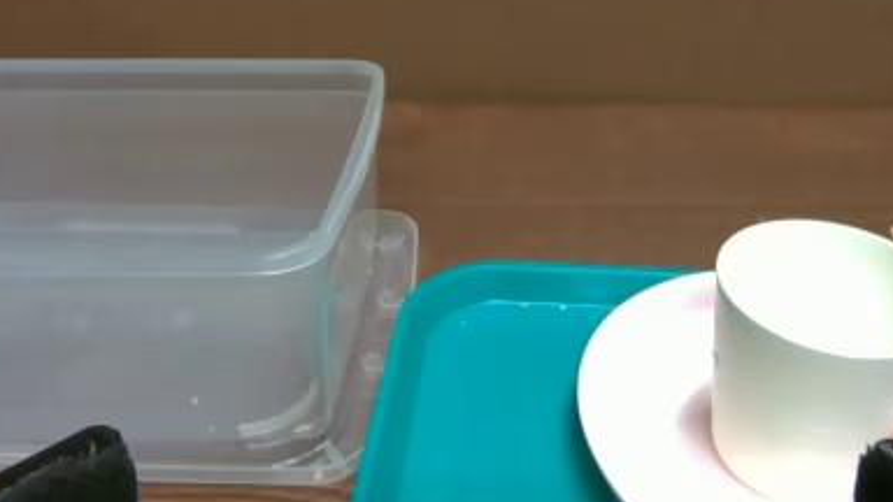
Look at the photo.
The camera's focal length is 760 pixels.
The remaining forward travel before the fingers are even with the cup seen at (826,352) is 4.4in.
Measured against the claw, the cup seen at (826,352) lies right.
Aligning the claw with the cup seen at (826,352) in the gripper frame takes 3.9in right and 2.7in down.
